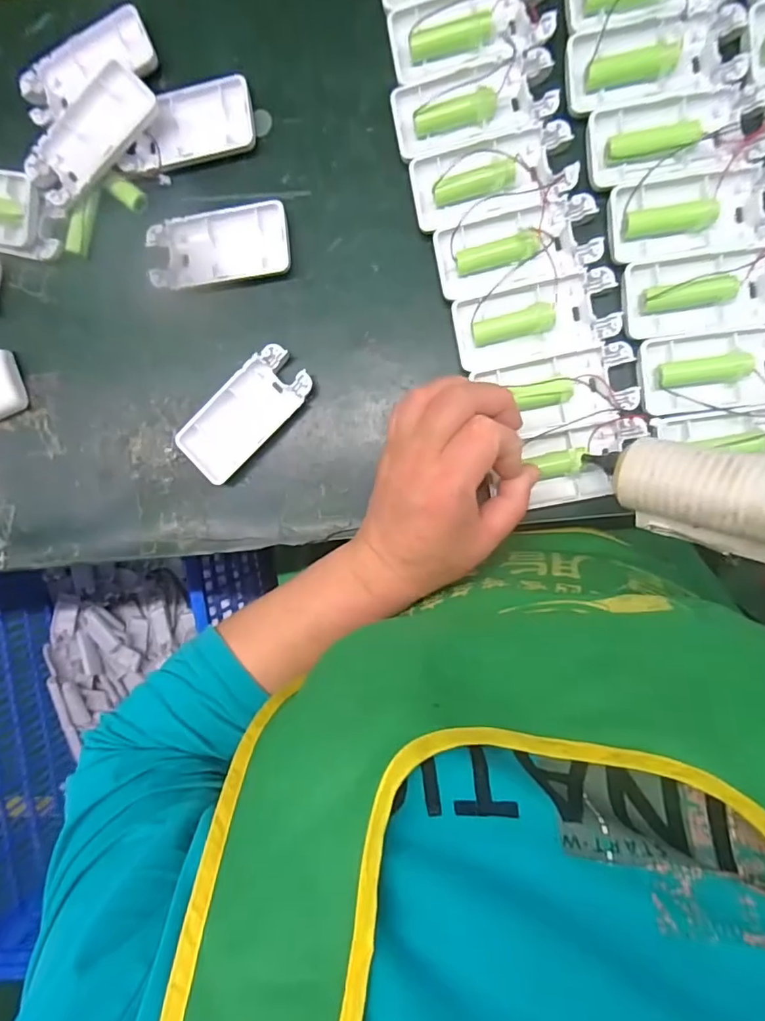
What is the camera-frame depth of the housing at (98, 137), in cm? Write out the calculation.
Edges: (142, 80), (39, 190)
Physical size across the line of sight ≈ 9.8 cm
Size in pixels = √((142 - 39)² + (190 - 80)²) = 151 px
Focal length ≈ 530 px
Distance from the camera = focal length × physical size / size in pixels = 530 × 9.8 / 151 = 34.4 cm
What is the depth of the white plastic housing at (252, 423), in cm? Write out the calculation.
Edges: (289, 352), (186, 457)
Physical size across the line of sight ≈ 9.7 cm
Size in pixels = √((289 - 186)² + (457 - 352)²) = 147 px
Distance from the camera = focal length × physical size / size in pixels = 530 × 9.7 / 147 = 35.0 cm
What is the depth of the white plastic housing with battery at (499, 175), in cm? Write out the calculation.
Edges: (410, 184), (572, 139)
Physical size across the line of sight ≈ 10.0 cm
Size in pixels = √((572 - 410)² + (184 - 139)²) = 168 px
Distance from the camera = focal length × physical size / size in pixels = 530 × 10.0 / 168 = 31.5 cm
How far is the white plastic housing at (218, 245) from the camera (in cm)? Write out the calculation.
Edges: (148, 271), (289, 248)
Physical size across the line of sight ≈ 9.4 cm
Size in pixels = √((289 - 148)² + (271 - 248)²) = 143 px
Distance from the camera = focal length × physical size / size in pixels = 530 × 9.4 / 143 = 34.8 cm
